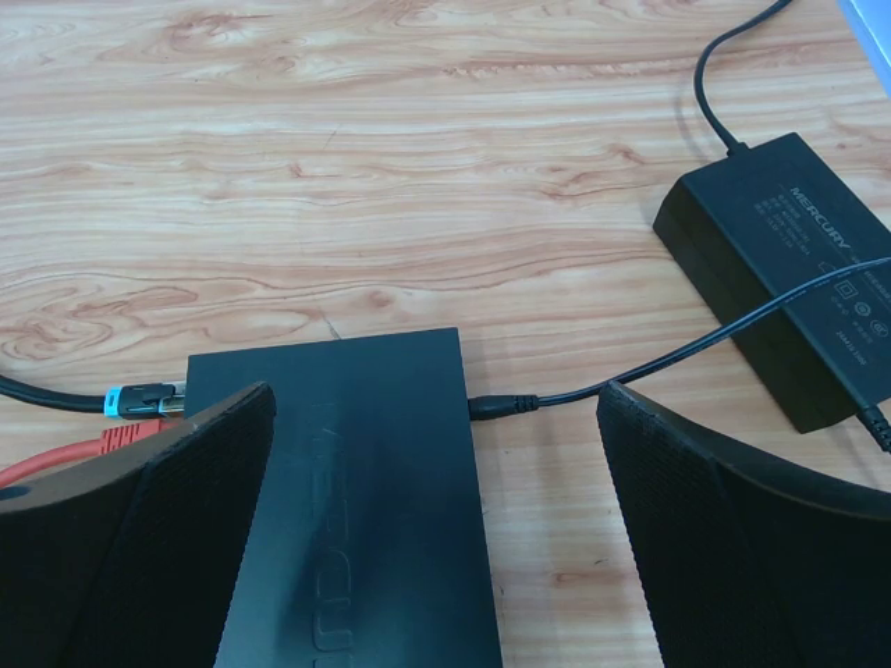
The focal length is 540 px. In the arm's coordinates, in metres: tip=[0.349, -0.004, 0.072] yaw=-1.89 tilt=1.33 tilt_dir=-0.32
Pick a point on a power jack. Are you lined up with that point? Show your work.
Power jack: pixel (501, 405)
Spot straight below the gripper: (439, 438)
Error right in the picture ≈ 0.022 m
Error up in the picture ≈ 0.014 m
Picture right, in the arm's axes = (cos(yaw), sin(yaw)) = (cos(-1.89), sin(-1.89)) = (-0.314, -0.949)
Picture up, in the arm's axes = (-sin(yaw), cos(yaw)) = (0.949, -0.314)
Move = error right × picture right + error up × picture up = 0.022 × (-0.314, -0.949) + 0.014 × (0.949, -0.314) = (0.006, -0.025) m
Target = tip + move = (0.349, -0.004) + (0.006, -0.025) = (0.355, -0.029) m
Distance to move = √(0.006² + (-0.025)²) = 0.026 m
Lined up (within 0.02 m)? 0.026 ≥ 0.02, so no
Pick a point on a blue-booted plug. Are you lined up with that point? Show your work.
Blue-booted plug: pixel (139, 401)
Spot straight below the gripper: (439, 438)
Error right in the picture ≈ -0.111 m
Error up in the picture ≈ 0.016 m
Picture right, in the arm's axes = (cos(yaw), sin(yaw)) = (cos(-1.89), sin(-1.89)) = (-0.314, -0.949)
Picture up, in the arm's axes = (-sin(yaw), cos(yaw)) = (0.949, -0.314)
Move = error right × picture right + error up × picture up = -0.111 × (-0.314, -0.949) + 0.016 × (0.949, -0.314) = (0.050, 0.100) m
Target = tip + move = (0.349, -0.004) + (0.050, 0.100) = (0.399, 0.096) m
Distance to move = √(0.050² + 0.100²) = 0.112 m
Lined up (within 0.02 m)? 0.112 ≥ 0.02, so no
